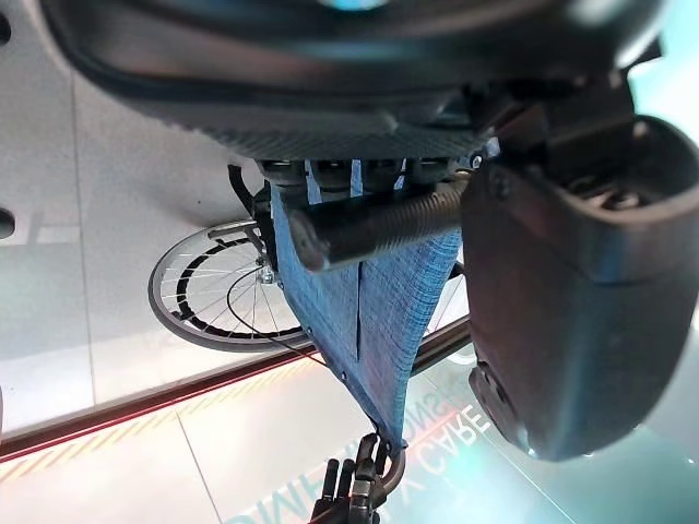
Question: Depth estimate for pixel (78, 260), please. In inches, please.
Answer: 28.0 in

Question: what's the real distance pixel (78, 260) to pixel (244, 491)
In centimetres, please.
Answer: 80.8 cm

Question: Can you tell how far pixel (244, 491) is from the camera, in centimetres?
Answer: 102.3 cm

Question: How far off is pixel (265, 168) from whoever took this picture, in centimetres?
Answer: 11.9 cm

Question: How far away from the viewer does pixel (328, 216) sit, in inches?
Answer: 4.7 in

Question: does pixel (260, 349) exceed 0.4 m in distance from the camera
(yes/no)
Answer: yes

